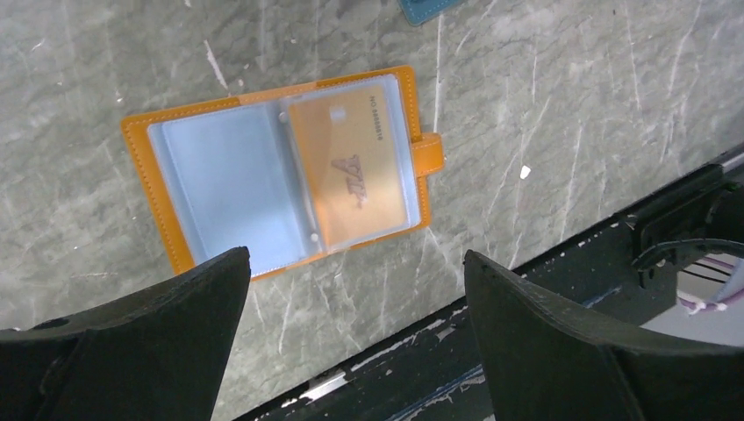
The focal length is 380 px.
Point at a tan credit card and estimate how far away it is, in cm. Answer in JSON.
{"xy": [339, 122], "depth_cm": 21.2}
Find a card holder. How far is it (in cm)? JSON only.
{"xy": [282, 170], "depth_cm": 21.2}
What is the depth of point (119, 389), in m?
0.073
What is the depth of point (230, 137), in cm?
20.0
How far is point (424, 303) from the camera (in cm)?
27.9
